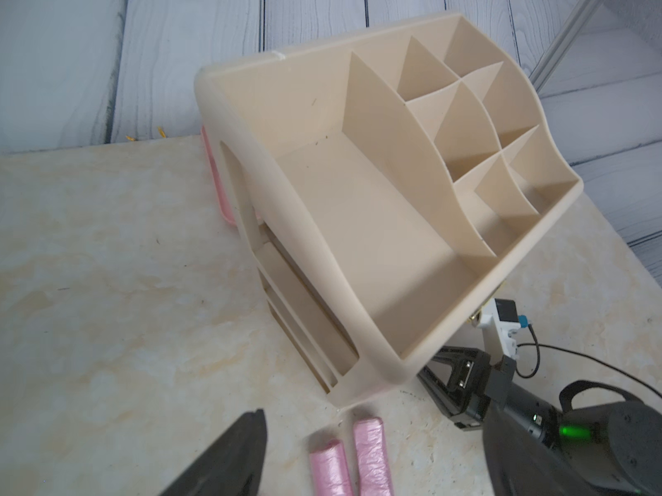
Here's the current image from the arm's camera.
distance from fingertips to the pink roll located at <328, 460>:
0.24 meters
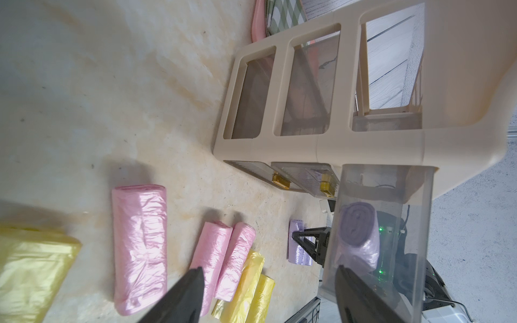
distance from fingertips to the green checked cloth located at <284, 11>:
0.43 meters
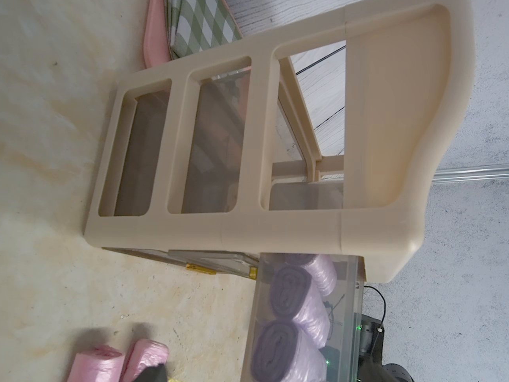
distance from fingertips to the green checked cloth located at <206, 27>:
0.43 meters
